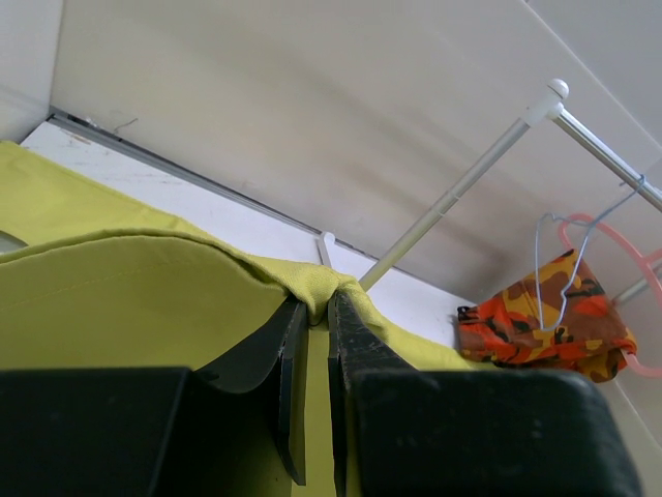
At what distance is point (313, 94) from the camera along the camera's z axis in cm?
71.6

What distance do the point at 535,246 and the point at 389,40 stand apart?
650mm

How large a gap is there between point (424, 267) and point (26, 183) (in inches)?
32.77

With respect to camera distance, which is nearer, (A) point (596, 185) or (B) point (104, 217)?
(B) point (104, 217)

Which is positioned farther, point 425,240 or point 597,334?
point 425,240

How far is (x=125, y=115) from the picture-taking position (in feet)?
2.295

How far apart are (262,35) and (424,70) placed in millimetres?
284

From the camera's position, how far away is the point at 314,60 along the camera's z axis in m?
0.678

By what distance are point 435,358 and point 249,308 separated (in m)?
0.720

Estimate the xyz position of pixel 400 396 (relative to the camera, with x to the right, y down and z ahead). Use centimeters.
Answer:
(0.5, 1.1, 3.3)

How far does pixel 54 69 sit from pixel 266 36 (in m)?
0.342

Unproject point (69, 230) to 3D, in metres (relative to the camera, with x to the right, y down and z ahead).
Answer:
(-0.347, -0.032, 0.527)

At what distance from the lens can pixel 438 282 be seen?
108.8 centimetres

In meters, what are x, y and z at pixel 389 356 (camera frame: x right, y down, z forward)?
(0.012, 0.021, 0.085)

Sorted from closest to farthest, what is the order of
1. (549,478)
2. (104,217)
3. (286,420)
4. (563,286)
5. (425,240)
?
(549,478) → (286,420) → (104,217) → (563,286) → (425,240)

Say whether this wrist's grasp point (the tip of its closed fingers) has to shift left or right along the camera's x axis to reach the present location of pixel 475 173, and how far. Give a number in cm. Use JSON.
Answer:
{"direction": "right", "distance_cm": 20.8}

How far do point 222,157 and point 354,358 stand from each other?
0.753m

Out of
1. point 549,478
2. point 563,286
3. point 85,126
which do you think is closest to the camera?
point 549,478

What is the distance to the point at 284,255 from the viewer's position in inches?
30.18

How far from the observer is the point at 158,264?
5.56 inches

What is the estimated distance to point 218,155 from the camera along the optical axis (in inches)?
30.39

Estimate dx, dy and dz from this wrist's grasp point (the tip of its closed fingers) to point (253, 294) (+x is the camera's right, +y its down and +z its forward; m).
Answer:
(-0.021, -0.003, -0.015)

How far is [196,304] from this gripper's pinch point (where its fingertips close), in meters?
0.045

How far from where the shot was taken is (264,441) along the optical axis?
5.6 centimetres

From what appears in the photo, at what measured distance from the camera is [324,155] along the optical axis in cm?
79.9

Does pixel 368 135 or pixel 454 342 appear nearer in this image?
pixel 368 135

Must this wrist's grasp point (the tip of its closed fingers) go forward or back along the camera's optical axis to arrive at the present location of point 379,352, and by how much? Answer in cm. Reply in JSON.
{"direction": "back", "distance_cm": 6.2}
